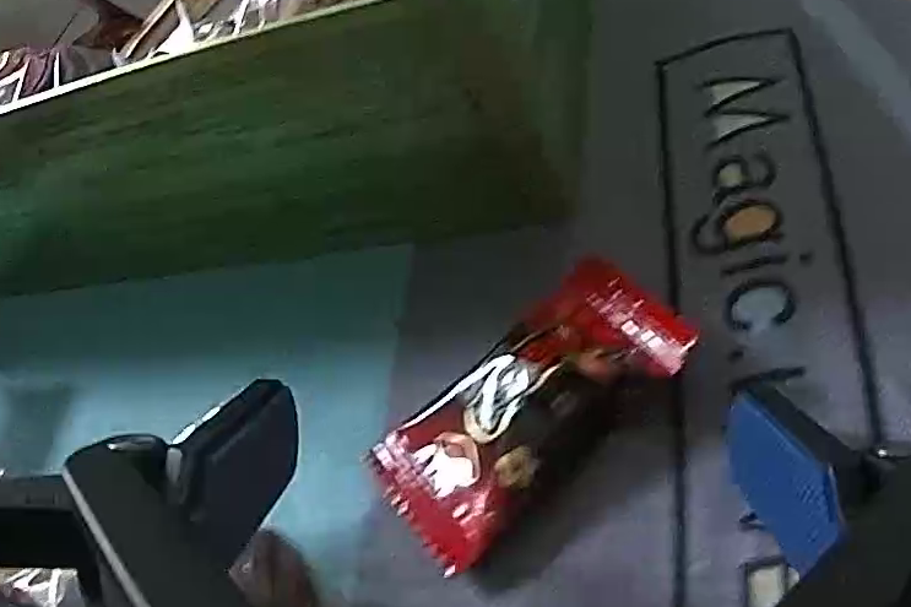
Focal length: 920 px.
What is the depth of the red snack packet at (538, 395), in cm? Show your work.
Physical size ≈ 6.1 cm
Endpoints: (407, 520), (646, 294)
Size in the image = √((646 - 407)² + (520 - 294)²) = 329 px
Depth = focal length · physical size / size in the image = 920 · 6.1 / 329 = 17.1 cm
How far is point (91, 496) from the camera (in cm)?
7.8
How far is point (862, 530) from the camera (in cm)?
7.4
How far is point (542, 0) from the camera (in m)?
0.210
